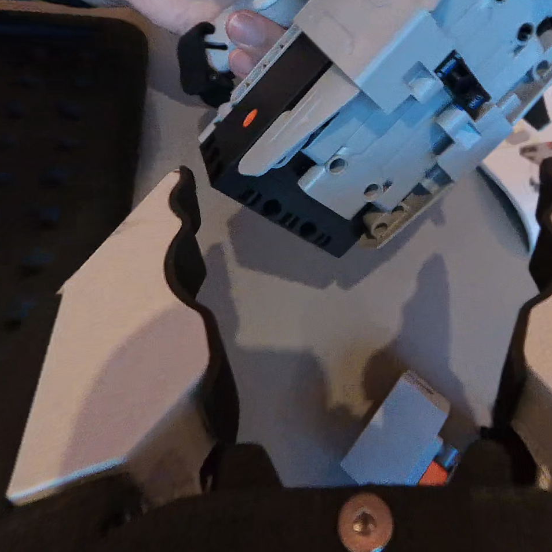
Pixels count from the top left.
I'd like the distance from the camera to the spot at pixel (406,335). 225 millimetres
Depth order question: does the spot at pixel (282,181) come after the spot at pixel (10,389) going away from the camera? (yes/no) yes
Report the depth value at the spot at pixel (262,456). 66 millimetres
Camera-to-spot at pixel (84,221) range? 222 millimetres
what depth is the spot at pixel (331,424) at 207 millimetres
